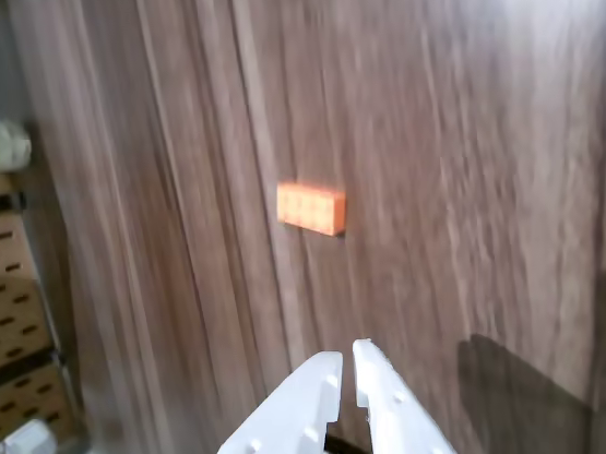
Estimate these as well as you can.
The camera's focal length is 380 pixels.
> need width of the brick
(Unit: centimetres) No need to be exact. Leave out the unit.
2
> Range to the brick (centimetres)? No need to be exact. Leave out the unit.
16
